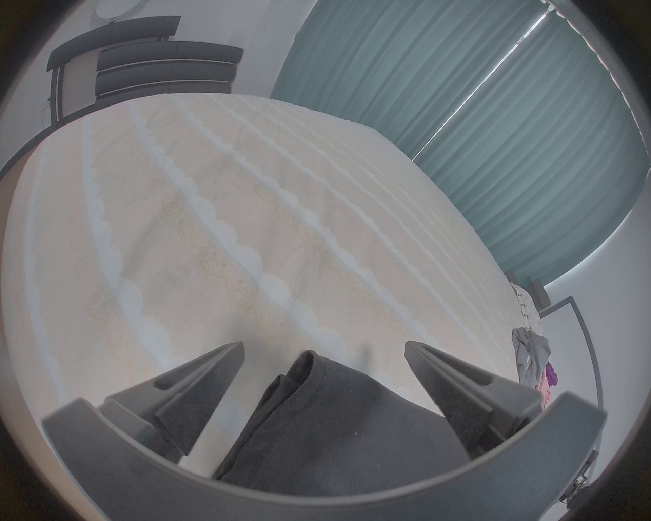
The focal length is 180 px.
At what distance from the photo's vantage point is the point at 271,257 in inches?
5.21

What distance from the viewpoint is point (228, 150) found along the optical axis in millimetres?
175

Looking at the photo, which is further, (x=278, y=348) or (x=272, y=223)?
(x=272, y=223)

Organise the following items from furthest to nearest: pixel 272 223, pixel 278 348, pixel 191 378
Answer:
pixel 272 223, pixel 278 348, pixel 191 378

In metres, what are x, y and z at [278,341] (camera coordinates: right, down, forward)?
(-0.029, 0.051, 0.104)

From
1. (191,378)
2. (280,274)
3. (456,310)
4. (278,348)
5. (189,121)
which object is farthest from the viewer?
(456,310)

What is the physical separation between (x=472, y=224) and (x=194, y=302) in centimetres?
172.6

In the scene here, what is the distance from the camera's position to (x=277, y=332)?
106mm

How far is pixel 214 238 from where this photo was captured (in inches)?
4.57

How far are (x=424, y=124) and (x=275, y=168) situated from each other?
1.475 metres

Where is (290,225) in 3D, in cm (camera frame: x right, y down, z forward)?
(-3.2, -3.2, 15.8)

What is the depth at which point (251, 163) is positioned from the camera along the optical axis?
179 mm

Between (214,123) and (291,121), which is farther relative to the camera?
(291,121)

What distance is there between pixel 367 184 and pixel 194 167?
269 millimetres

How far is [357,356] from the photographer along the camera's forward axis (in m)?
0.123

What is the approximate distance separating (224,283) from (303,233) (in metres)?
0.083

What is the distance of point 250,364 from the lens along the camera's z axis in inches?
3.48

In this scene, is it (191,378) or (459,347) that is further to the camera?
(459,347)

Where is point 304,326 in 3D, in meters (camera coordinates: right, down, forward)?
(-0.014, 0.046, 0.117)

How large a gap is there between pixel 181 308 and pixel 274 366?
65 millimetres

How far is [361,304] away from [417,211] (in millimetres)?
325

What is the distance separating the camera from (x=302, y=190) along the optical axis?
195mm

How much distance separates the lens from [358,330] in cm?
13.7
